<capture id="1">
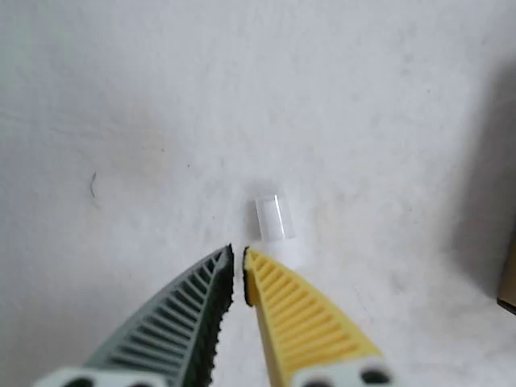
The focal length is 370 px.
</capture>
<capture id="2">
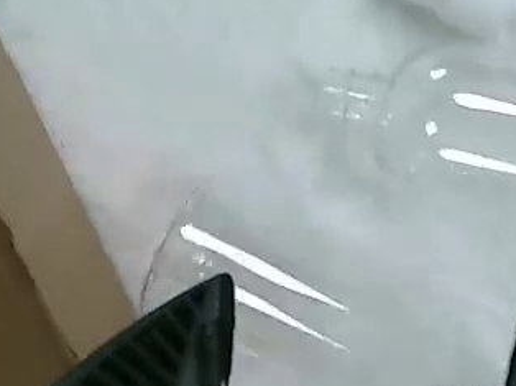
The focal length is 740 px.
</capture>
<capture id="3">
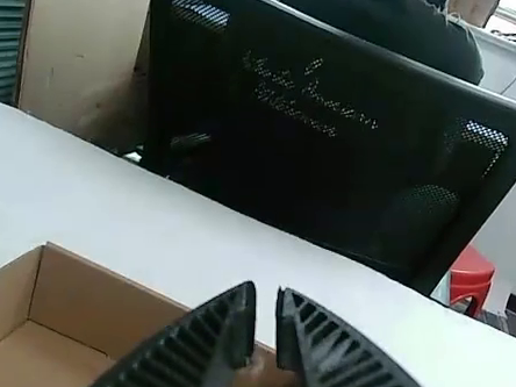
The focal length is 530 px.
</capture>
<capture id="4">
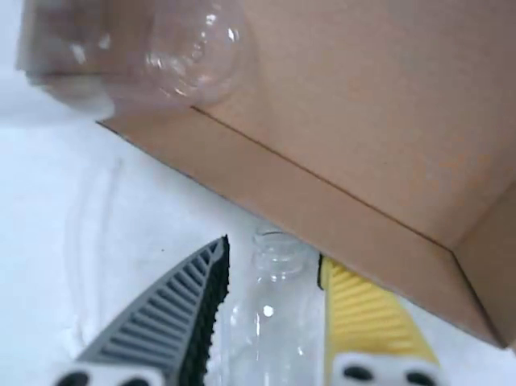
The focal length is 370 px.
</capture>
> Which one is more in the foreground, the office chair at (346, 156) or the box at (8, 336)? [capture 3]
box
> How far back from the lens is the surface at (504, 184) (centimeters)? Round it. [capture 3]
54
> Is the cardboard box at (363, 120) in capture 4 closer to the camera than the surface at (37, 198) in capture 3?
Yes.
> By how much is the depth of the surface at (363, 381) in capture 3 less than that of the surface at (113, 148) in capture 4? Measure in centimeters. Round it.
6
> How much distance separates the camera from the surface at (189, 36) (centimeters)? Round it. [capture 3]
59
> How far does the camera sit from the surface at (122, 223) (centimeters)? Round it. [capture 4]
16
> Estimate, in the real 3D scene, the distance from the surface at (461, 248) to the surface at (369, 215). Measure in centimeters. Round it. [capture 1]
5
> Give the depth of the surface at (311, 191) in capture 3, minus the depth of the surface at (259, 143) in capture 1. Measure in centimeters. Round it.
42
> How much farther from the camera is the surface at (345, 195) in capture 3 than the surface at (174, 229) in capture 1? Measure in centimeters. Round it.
41
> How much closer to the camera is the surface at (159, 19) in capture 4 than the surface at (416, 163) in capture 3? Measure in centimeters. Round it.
44
